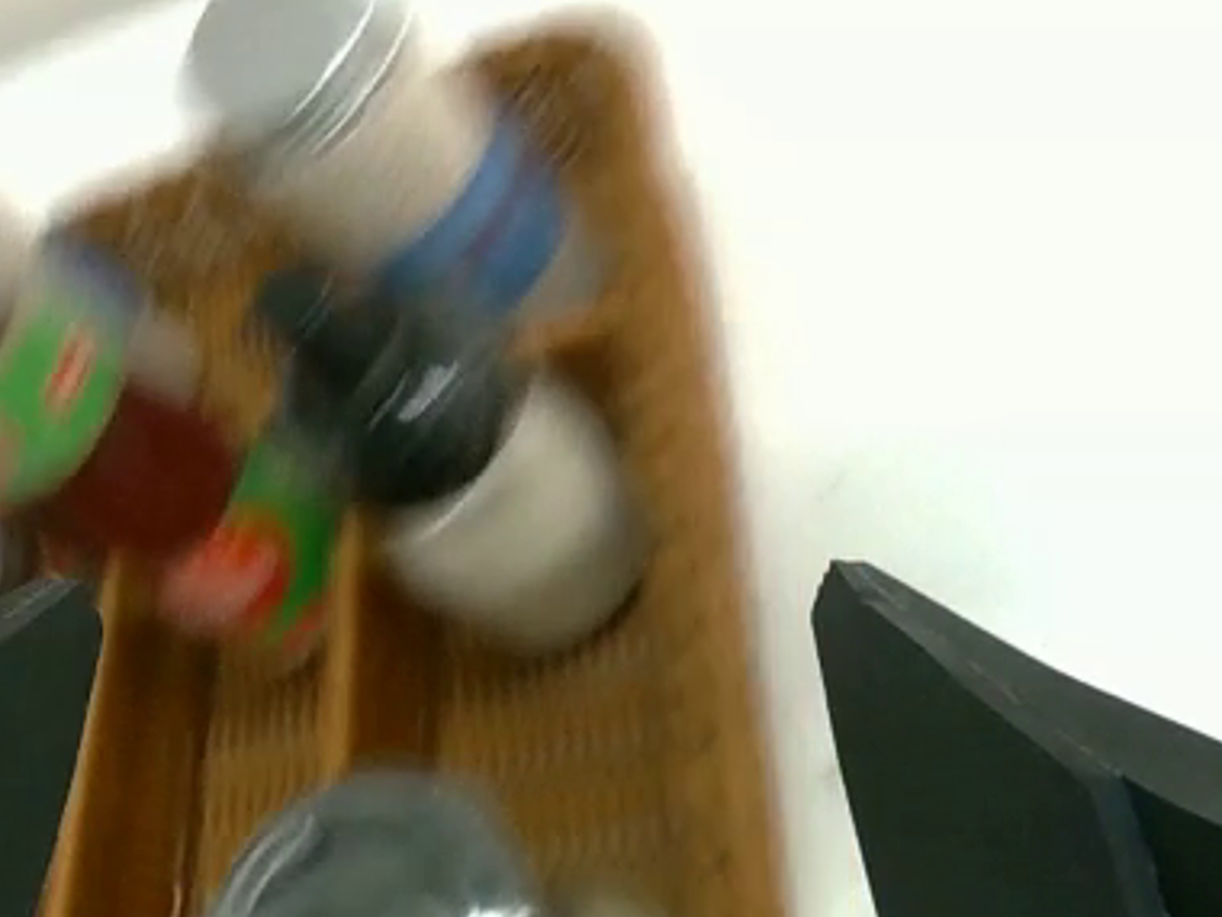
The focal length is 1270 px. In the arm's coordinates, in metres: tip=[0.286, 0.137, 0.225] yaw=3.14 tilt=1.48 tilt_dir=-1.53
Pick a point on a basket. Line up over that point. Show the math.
Basket: at (622, 754)
Spot straight below the gripper: (797, 894)
Offset right in the image ≈ -0.053 m
Offset up in the image ≈ 0.054 m
Image right, in the arm's axes = (cos(yaw), sin(yaw)) = (cos(3.14), sin(3.14)) = (-1.000, 0.002)
Image up, in the arm's axes = (-sin(yaw), cos(yaw)) = (-0.002, -1.000)
Move = offset right × image right + offset up × image up = -0.053 × (-1.000, 0.002) + 0.054 × (-0.002, -1.000) = (0.053, -0.054) m
Goal = tip + move = (0.286, 0.137) + (0.053, -0.054) = (0.339, 0.083) m
Length of the move = √(0.053² + (-0.054)²) = 0.076 m
Lined up before moving (within 0.02 m)? 0.076 ≥ 0.02, so no
